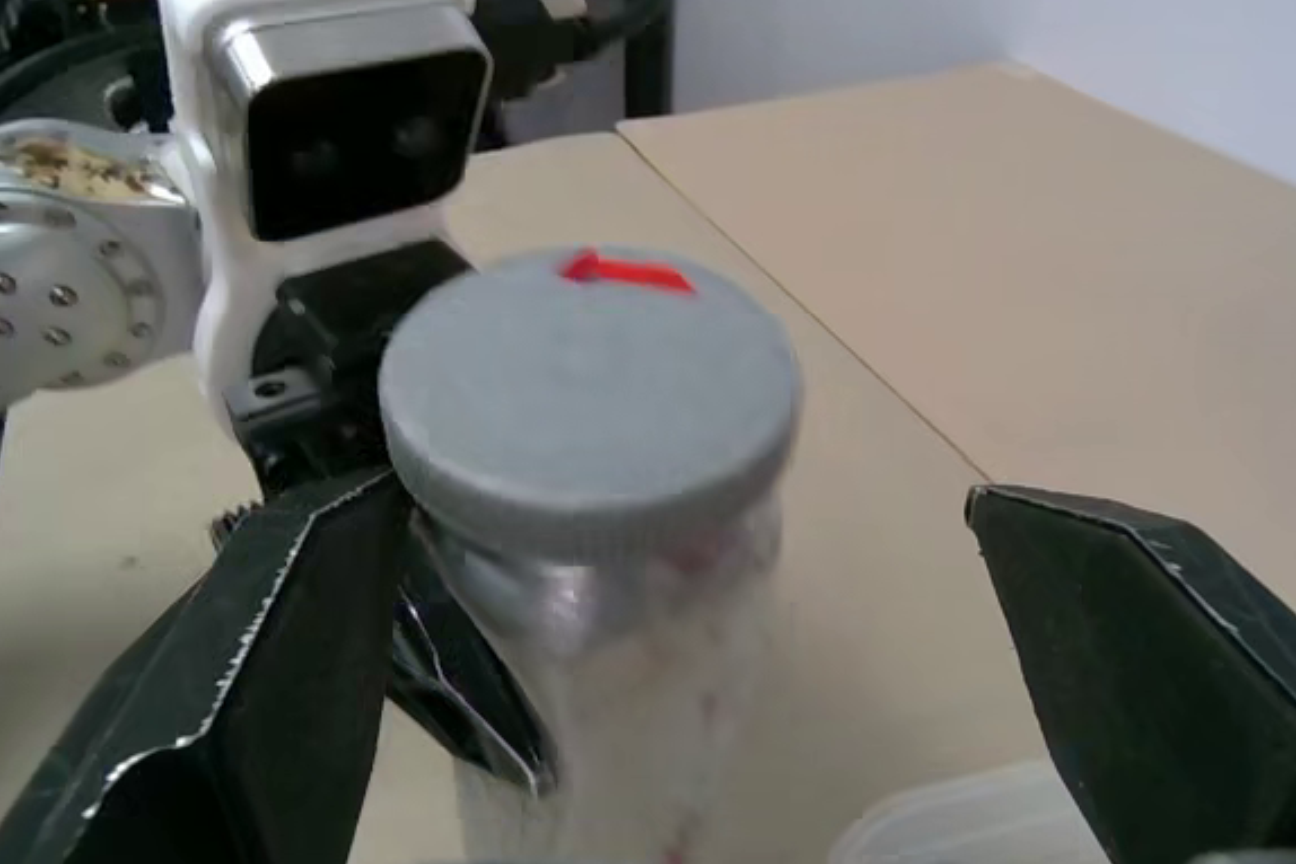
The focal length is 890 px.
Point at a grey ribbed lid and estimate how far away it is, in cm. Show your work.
Location: (572, 420)
Endpoints: (389, 436), (796, 368)
Span in the image = √((796 − 389)² + (436 − 368)²) = 413 px
Actual span ≈ 4.5 cm
Depth = focal length × actual span ÷ span in the image = 890 × 4.5 ÷ 413 = 9.7 cm
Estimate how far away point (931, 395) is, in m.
0.425
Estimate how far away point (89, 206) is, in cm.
19.1
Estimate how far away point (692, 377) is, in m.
0.097
